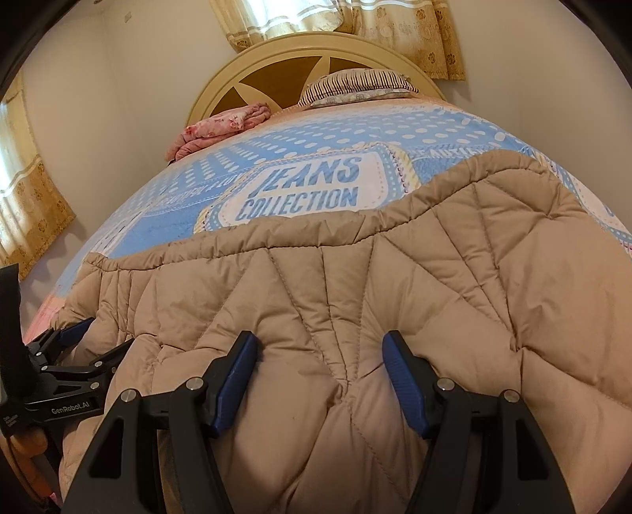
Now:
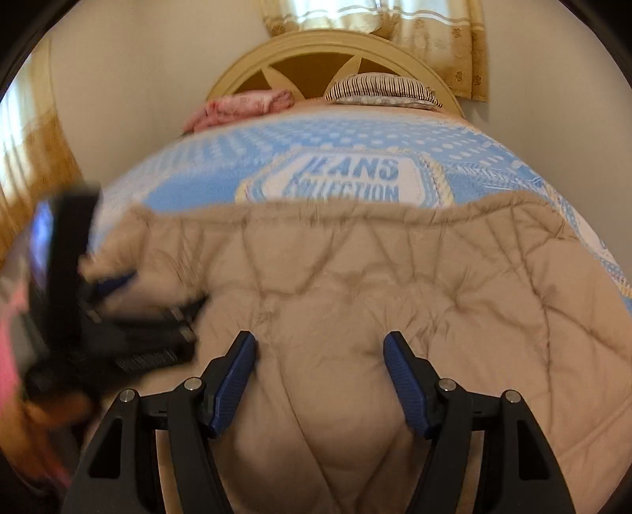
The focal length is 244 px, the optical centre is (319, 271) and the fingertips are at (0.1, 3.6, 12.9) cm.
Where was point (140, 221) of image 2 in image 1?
[94, 268]
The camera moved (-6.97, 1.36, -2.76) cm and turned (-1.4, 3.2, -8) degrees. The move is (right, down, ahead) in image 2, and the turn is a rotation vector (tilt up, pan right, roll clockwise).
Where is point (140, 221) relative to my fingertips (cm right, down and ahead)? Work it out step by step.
Match in image 1: (94, 268)
Lens distortion: too large to triangulate
Depth by eye ≈ 21.5 cm
Right of the camera ≈ -20.3 cm
Down from the camera ≈ -5.7 cm
From the fingertips = (right, down, depth) - fingertips = (-20.3, -5.7, 21.5) - (0.1, 3.6, 12.9) = (-20.4, -9.3, 8.6) cm
If I closed now, would that point be between the fingertips? no
